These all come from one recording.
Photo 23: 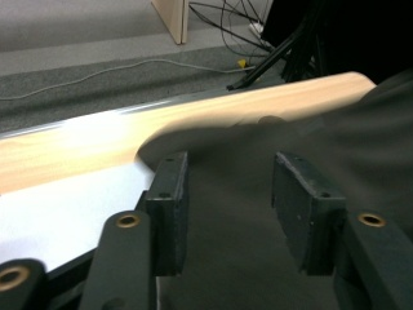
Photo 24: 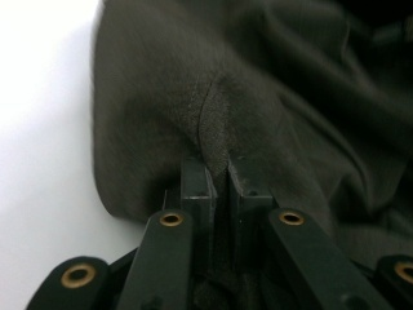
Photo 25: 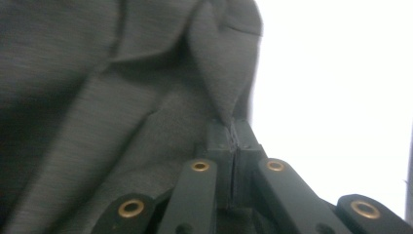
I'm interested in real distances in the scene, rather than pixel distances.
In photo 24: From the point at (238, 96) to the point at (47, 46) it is 0.25 m.
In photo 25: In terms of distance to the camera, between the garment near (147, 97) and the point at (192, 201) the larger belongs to the garment near (147, 97).
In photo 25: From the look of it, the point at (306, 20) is 0.22 m from the camera.
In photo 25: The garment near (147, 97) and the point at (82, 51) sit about 0.05 m from each other.
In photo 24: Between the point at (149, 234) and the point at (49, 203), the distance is 0.16 m.
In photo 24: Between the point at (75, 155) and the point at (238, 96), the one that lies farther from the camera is the point at (75, 155).
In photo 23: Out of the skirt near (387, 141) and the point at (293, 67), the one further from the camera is the point at (293, 67).
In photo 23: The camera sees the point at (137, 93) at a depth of 1.40 m.
